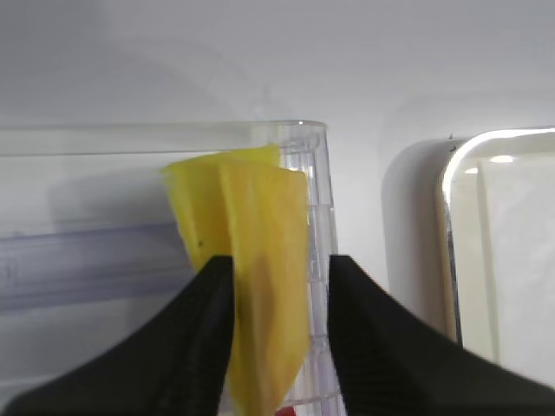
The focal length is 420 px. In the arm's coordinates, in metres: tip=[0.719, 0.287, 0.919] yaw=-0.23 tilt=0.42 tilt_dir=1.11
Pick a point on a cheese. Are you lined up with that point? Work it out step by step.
Cheese: at (252, 261)
Where the gripper would land: (277, 278)
Gap right in the picture ≈ -0.009 m
Gap up in the picture ≈ 0.006 m
Picture right, in the arm's axes = (cos(yaw), sin(yaw)) = (cos(-0.23), sin(-0.23)) = (0.974, -0.228)
Picture up, in the arm's axes = (-sin(yaw), cos(yaw)) = (0.228, 0.974)
Move = gap right × picture right + gap up × picture up = -0.009 × (0.974, -0.228) + 0.006 × (0.228, 0.974) = (-0.007, 0.008) m
Goal = tip + move = (0.719, 0.287) + (-0.007, 0.008) = (0.712, 0.295) m
Length of the move = √((-0.007)² + 0.008²) = 0.011 m
Lined up (within 0.02 m)? 0.011 < 0.02, so yes
